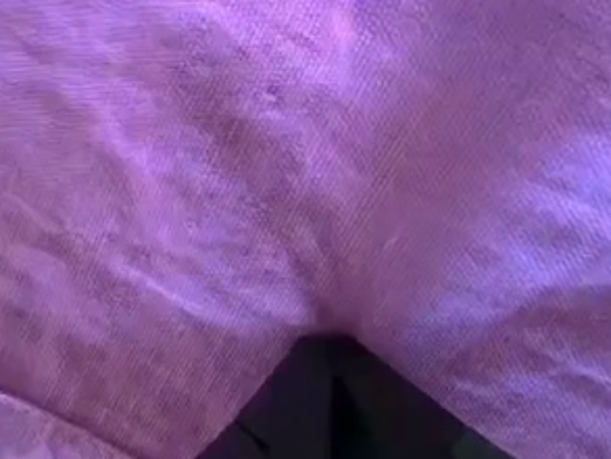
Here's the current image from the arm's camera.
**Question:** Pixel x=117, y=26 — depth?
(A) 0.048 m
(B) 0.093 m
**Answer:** (B) 0.093 m

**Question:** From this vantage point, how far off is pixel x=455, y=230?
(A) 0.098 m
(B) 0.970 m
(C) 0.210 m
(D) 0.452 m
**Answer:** (A) 0.098 m

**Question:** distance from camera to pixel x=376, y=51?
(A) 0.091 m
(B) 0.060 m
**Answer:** (A) 0.091 m

